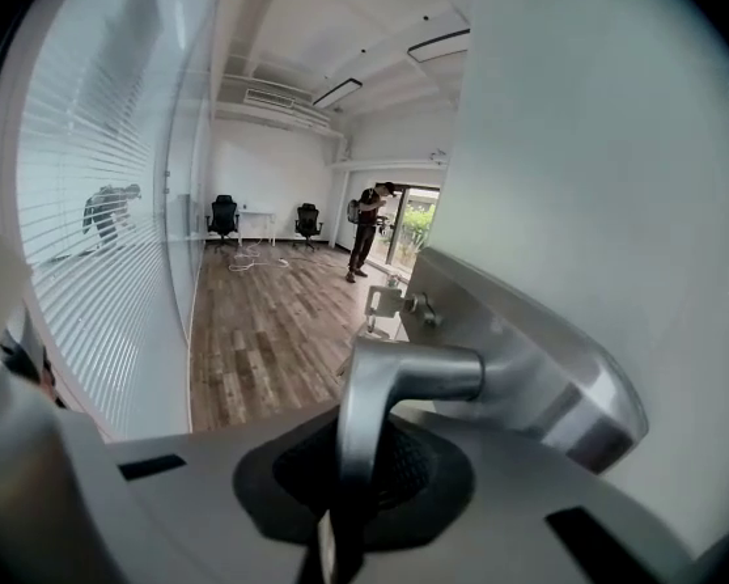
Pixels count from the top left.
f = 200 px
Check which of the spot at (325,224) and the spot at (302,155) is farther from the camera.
The spot at (325,224).
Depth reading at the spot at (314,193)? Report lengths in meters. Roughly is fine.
About 4.8m.
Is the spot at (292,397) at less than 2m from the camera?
Yes.
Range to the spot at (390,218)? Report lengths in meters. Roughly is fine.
About 4.3m.
